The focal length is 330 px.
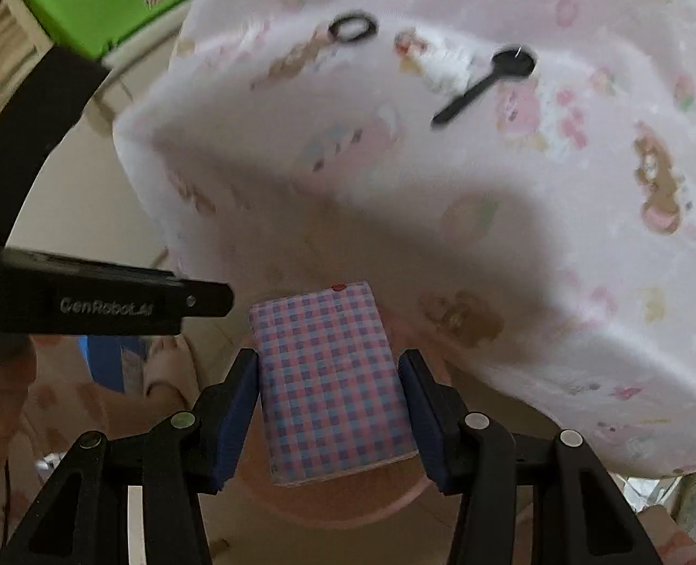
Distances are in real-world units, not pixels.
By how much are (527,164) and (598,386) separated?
12.7 cm

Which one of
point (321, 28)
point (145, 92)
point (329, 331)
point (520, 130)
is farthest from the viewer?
point (145, 92)

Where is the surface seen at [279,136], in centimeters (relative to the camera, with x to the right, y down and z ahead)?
(-3.8, -8.3, 17.3)

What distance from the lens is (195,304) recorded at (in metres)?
0.147

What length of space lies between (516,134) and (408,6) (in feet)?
0.477

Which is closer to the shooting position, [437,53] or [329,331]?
[329,331]

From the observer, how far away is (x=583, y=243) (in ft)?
0.390

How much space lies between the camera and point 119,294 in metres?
0.088

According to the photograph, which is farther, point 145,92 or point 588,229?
point 145,92

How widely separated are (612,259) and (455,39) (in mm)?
190

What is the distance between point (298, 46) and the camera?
22.3 centimetres

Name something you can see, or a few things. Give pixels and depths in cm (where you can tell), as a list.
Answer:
- plaid pack (331, 383): 11.6 cm
- black ring (355, 29)
- black spoon (487, 81): 16.7 cm
- pink cartoon cloth (546, 232): 12.4 cm

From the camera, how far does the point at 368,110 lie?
17.1 cm

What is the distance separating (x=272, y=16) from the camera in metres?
0.228

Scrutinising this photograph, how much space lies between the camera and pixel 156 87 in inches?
9.71

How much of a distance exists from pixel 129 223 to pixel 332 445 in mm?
610

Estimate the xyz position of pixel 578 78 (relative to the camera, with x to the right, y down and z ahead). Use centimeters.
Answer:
(16.9, -14.3, 16.1)

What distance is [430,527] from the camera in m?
0.418
